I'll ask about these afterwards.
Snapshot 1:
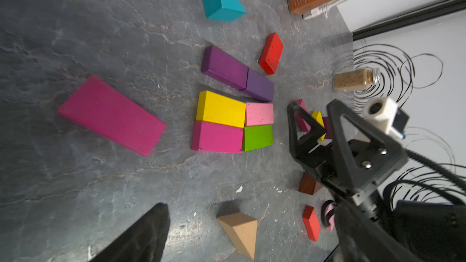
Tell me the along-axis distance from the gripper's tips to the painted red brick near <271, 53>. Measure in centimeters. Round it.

22

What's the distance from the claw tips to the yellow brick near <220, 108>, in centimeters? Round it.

12

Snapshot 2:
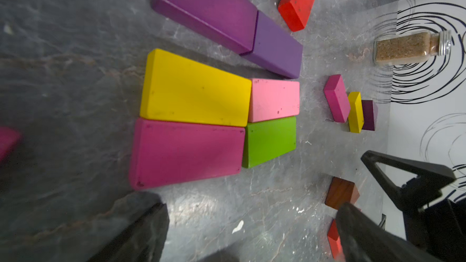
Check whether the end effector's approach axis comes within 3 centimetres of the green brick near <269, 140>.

Yes

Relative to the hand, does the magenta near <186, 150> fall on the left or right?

left

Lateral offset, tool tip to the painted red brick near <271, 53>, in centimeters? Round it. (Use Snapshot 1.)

3 right

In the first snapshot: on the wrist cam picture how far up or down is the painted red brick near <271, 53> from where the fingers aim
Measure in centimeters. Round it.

4 up

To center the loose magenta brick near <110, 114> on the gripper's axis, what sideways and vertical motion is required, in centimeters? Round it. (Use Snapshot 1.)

10 left; 3 up

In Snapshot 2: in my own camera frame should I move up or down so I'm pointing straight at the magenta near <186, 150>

up

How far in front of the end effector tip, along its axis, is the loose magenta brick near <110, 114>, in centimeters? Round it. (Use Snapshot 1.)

5

